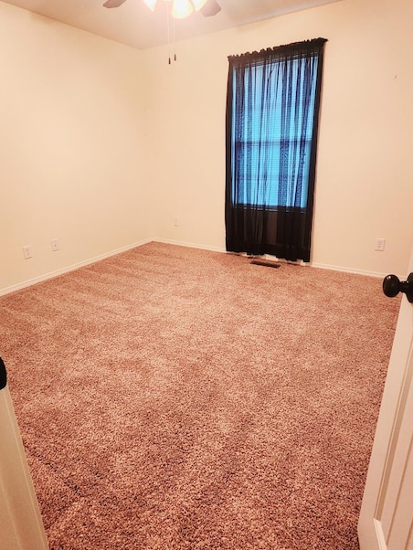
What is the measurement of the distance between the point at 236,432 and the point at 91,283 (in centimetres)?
218

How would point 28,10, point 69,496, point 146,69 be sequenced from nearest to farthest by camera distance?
point 69,496 < point 28,10 < point 146,69

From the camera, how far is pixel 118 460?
1.39 metres

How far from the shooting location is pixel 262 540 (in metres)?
1.15

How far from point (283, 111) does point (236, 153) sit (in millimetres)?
646

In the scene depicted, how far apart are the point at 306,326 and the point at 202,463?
1355 millimetres

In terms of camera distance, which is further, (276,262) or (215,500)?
(276,262)

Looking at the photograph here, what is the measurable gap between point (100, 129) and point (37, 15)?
1.11 meters

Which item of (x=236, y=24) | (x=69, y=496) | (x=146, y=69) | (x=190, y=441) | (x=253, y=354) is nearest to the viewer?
(x=69, y=496)

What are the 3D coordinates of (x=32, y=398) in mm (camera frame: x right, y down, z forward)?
(-947, 661, 1712)

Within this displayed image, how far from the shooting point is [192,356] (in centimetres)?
209

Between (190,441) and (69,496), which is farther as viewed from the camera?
(190,441)

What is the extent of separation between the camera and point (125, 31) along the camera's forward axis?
10.3ft

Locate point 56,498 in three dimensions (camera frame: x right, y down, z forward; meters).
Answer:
(-0.58, 0.85, 1.25)

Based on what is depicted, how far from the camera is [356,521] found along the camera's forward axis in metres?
1.20

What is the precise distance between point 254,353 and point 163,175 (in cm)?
293

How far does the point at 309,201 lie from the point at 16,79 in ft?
9.81

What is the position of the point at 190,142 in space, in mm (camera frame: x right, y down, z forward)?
(-211, -1661, 3861)

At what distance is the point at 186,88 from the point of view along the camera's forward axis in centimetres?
367

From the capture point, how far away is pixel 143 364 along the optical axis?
201 cm

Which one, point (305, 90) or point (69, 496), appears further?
point (305, 90)

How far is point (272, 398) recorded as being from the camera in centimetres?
176

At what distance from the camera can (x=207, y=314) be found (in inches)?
102
